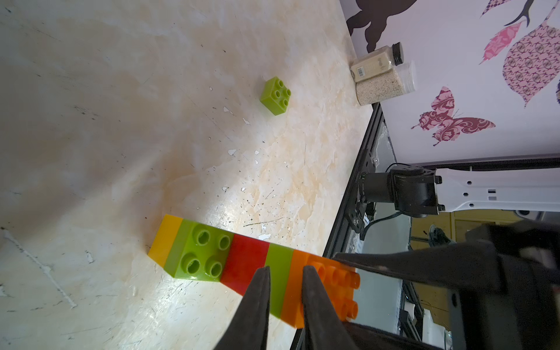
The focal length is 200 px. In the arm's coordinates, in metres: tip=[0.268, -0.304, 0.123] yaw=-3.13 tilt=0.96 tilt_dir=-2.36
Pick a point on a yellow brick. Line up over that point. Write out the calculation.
Yellow brick: pixel (164, 239)
Spot straight below the gripper: (219, 253)
Gap right in the picture ≈ -0.025 m
Gap up in the picture ≈ 0.007 m
Picture right, in the arm's axes = (cos(yaw), sin(yaw)) = (cos(-3.13), sin(-3.13)) = (-1.000, -0.012)
Picture up, in the arm's axes = (-sin(yaw), cos(yaw)) = (0.012, -1.000)
Move = gap right · picture right + gap up · picture up = -0.025 · (-1.000, -0.012) + 0.007 · (0.012, -1.000) = (0.025, -0.007) m
Target = tip + move = (0.268, -0.304) + (0.025, -0.007) = (0.293, -0.311) m
Length of the move = √(0.025² + (-0.007)²) = 0.026 m
Lined up before the move (within 0.02 m)? 0.026 ≥ 0.02, so no
